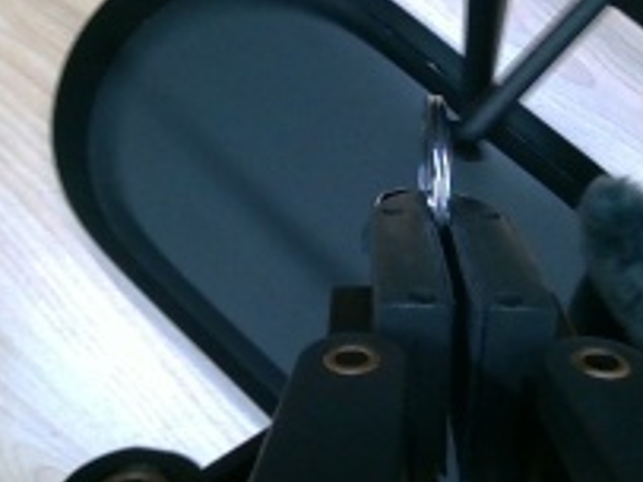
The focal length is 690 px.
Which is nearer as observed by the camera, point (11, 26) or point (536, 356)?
point (536, 356)

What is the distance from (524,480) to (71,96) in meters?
0.280

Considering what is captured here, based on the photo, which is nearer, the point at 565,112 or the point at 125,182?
the point at 565,112

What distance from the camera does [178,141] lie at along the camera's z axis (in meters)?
0.314

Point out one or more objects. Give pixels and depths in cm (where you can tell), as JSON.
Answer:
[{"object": "rack peg", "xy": [533, 52], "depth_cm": 10.8}, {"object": "keyring", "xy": [435, 172]}]

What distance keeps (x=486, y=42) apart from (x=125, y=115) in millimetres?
185

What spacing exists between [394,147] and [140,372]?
145 mm

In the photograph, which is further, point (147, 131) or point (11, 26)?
point (11, 26)

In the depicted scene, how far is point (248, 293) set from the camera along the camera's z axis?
298mm

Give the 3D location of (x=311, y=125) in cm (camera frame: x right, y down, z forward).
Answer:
(-0.3, -5.1, 30.4)

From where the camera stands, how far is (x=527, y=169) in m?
0.283

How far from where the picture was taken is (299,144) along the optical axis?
30.3cm

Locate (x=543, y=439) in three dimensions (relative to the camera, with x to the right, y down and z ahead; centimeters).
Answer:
(2.4, 2.2, 7.4)

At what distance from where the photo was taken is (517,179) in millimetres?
284

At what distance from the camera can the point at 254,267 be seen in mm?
299

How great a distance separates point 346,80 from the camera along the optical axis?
0.304 m

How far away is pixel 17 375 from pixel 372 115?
192mm

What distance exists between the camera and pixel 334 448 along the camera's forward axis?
6.1cm
